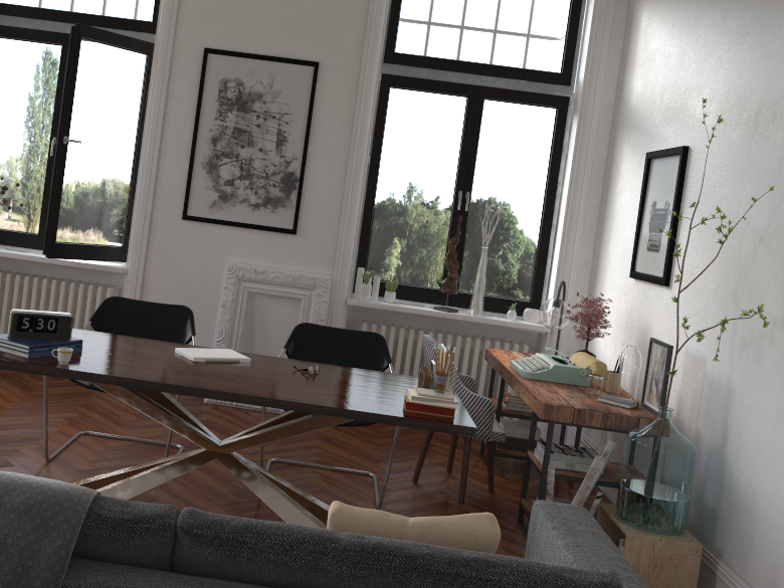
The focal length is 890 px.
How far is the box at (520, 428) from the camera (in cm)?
605.5
